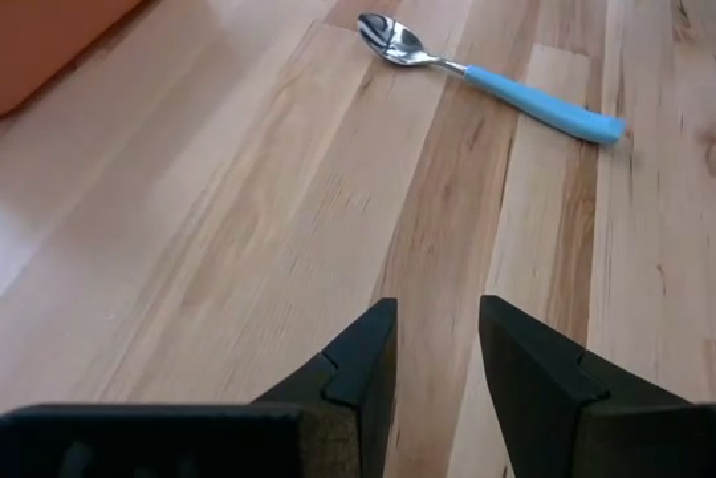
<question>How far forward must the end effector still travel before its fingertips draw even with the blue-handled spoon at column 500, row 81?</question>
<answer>14.8 centimetres</answer>
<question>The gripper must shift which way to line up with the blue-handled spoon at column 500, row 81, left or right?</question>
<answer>Right</answer>
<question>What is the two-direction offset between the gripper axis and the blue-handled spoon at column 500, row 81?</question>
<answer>4.1 centimetres to the right; 5.8 centimetres up</answer>
